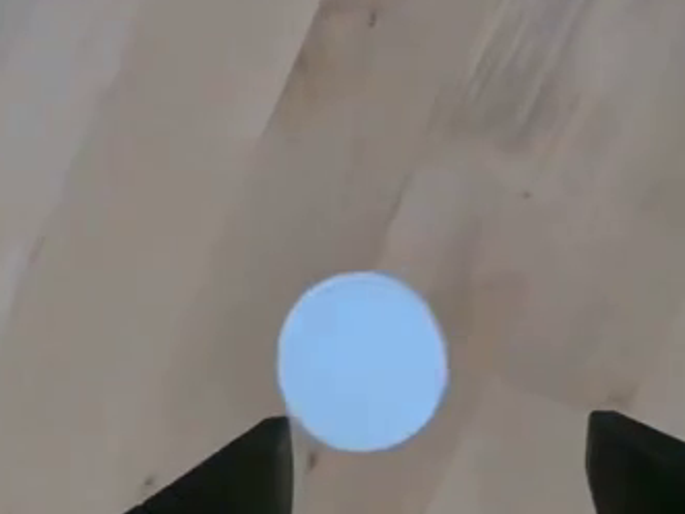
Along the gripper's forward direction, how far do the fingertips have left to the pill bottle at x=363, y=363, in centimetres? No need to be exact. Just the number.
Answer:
3
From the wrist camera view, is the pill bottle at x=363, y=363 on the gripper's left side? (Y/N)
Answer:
Y
